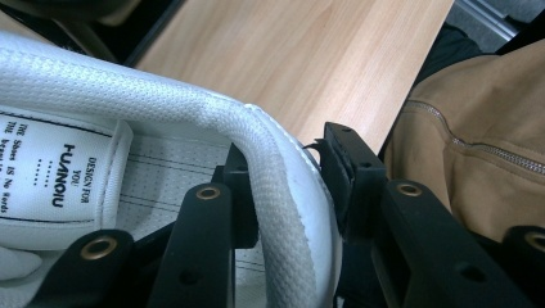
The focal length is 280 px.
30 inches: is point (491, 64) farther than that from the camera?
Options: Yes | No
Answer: No
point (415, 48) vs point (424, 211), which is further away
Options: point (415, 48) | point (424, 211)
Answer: point (415, 48)
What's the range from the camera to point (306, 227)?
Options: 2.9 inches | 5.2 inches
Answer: 2.9 inches
